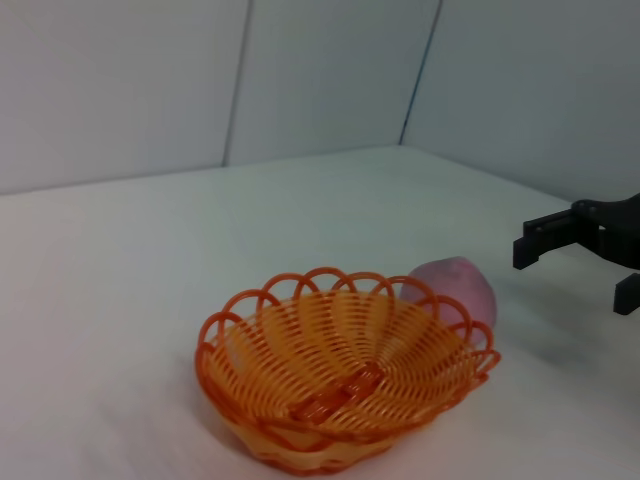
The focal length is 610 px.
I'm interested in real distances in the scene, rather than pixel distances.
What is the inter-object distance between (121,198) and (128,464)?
29.2 cm

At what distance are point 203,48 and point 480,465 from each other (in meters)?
0.42

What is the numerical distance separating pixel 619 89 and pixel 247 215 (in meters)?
0.52

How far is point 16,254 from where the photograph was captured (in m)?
0.39

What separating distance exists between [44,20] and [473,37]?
586 mm

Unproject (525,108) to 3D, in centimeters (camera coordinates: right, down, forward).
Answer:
(28.5, -18.1, 82.3)

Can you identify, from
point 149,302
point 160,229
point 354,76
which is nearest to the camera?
point 149,302

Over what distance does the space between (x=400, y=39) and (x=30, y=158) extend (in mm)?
507

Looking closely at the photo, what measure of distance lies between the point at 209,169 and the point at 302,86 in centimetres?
15.0

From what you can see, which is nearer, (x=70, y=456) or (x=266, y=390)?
(x=70, y=456)

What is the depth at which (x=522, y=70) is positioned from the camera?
2.669 feet

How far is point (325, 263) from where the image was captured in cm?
47.0

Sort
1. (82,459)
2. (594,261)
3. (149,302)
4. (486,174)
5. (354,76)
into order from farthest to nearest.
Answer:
(486,174), (354,76), (594,261), (149,302), (82,459)

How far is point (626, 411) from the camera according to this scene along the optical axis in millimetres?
367

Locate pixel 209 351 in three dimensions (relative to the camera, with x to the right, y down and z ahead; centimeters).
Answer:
(-4.7, 5.0, 28.0)

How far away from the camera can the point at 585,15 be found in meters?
0.76

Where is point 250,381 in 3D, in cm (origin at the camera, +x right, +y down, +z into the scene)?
(-3.0, 6.8, 29.7)

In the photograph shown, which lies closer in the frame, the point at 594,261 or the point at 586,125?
the point at 594,261

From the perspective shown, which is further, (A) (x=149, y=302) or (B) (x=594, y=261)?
(B) (x=594, y=261)

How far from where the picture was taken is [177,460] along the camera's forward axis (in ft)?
0.85

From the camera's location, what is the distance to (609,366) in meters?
0.41

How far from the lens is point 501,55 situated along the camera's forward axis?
0.82m

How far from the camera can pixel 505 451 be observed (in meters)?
0.31
